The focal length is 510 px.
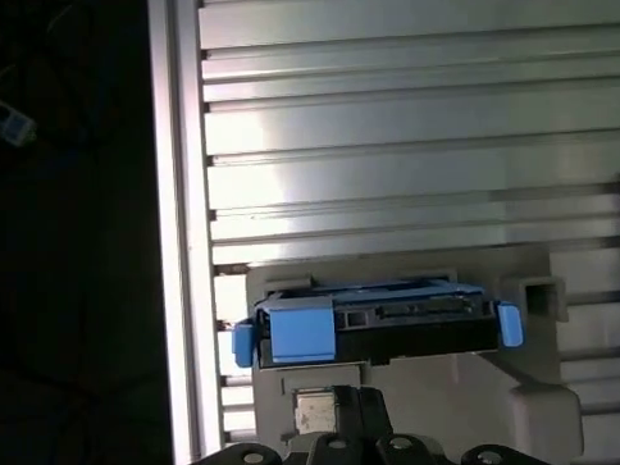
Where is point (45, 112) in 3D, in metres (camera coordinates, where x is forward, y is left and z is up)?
(1.208, 0.630, 0.287)

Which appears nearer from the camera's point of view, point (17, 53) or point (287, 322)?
point (287, 322)

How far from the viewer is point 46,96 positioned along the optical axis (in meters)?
1.209

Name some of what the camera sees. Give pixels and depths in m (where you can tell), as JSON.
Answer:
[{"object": "light grey holder", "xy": [489, 397]}, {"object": "disk", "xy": [314, 413], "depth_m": 0.342}]

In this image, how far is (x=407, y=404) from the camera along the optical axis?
356 mm

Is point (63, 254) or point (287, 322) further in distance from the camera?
point (63, 254)

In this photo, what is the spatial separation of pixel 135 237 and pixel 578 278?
1.033 meters

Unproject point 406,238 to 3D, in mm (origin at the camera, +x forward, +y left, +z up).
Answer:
(366, -70, -5)

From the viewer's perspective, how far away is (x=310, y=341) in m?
0.207

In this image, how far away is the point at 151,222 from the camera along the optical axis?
1.199 m

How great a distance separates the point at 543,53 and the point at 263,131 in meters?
0.216

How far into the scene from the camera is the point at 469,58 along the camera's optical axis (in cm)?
36.7

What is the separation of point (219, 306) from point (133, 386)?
945 mm

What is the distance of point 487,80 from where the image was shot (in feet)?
1.202

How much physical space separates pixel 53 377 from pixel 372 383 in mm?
1081

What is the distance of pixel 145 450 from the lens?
1195 mm

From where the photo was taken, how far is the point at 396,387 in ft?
1.170
